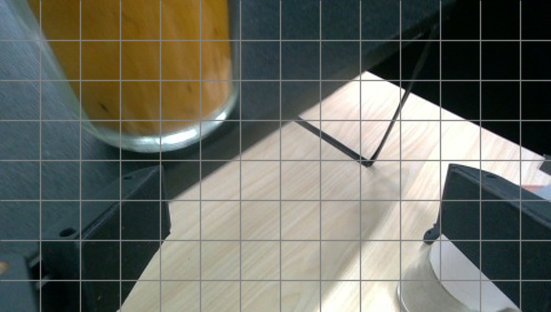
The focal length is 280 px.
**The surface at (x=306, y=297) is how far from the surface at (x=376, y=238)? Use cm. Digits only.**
10.0

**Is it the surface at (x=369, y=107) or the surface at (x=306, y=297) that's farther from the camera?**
surface at (x=369, y=107)

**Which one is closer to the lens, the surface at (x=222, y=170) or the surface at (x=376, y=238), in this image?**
surface at (x=376, y=238)

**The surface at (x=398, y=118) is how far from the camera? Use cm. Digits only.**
45.2

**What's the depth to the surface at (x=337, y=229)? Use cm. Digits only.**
30.5

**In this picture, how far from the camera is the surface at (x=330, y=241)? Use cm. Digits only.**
29.6

